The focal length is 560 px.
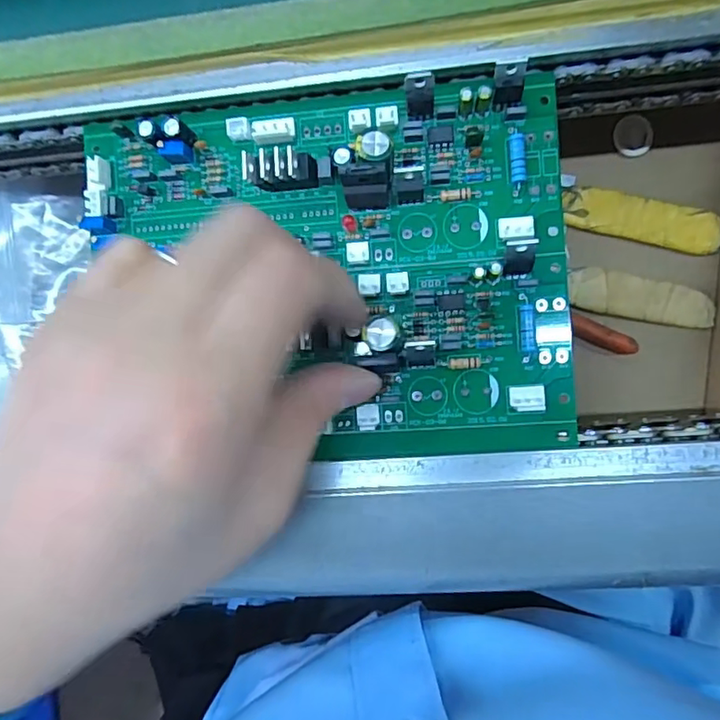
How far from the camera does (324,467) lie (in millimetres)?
199

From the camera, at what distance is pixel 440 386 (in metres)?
0.204

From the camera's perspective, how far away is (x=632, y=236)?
28.6cm

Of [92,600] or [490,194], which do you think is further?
[490,194]

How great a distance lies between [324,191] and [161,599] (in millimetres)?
146

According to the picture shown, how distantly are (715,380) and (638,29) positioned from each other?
0.176 m

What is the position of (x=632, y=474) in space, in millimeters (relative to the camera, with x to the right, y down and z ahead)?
(93, 39, 190)

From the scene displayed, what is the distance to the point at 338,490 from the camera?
0.197m

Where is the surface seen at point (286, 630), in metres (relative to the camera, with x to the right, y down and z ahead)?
(-0.041, 0.149, 0.307)

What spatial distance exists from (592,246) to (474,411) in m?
0.140

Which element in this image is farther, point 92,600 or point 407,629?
point 407,629

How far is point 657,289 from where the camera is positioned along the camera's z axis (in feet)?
0.937

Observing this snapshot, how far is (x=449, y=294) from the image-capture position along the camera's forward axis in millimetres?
202

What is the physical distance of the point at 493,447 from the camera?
0.203 metres

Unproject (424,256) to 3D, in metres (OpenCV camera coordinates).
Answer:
(0.024, -0.038, 0.205)

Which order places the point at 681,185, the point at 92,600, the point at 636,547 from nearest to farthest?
the point at 92,600
the point at 636,547
the point at 681,185

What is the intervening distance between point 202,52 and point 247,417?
14.4 centimetres

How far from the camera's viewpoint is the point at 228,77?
206 millimetres

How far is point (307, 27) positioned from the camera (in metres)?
0.192

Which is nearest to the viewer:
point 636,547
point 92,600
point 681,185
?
point 92,600

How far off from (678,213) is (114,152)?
0.872ft

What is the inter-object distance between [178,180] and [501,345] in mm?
137
